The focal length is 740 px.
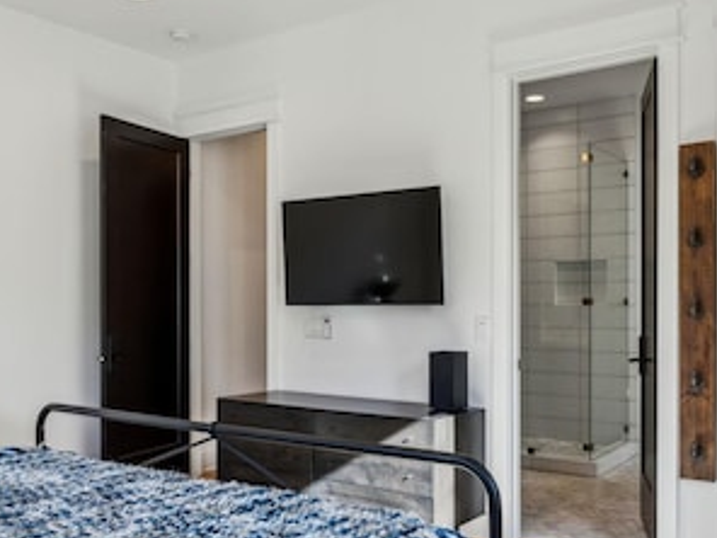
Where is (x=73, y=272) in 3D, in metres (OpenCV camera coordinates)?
(-1.62, 0.03, 4.36)

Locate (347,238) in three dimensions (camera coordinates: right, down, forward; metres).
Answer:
(-0.05, -0.15, 3.93)

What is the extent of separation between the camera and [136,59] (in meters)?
4.76

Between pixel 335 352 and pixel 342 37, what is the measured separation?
173 cm

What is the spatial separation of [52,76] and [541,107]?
325cm

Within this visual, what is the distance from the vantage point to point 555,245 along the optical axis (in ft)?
17.9

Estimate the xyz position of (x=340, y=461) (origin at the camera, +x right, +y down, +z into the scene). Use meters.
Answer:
(-0.08, 0.93, 3.55)

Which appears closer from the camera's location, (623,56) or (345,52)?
(623,56)

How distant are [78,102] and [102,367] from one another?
1533 millimetres

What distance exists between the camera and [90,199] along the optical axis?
4.46 meters

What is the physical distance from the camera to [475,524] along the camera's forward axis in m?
3.60

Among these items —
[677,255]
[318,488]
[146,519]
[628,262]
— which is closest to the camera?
[146,519]

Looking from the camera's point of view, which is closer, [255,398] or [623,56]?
[623,56]

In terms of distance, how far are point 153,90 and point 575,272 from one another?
10.4 ft

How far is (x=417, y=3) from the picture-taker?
12.7 feet

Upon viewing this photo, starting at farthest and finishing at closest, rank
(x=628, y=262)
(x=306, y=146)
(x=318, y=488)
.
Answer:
1. (x=628, y=262)
2. (x=306, y=146)
3. (x=318, y=488)

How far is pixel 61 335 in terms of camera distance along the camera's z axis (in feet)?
14.0

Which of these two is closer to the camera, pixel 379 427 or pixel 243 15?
pixel 379 427

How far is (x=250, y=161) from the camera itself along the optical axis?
536cm

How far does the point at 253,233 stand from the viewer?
216 inches

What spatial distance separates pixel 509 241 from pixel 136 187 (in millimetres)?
2243

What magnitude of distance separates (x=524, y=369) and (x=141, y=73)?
3.33m

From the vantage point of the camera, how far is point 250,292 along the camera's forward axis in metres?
5.50
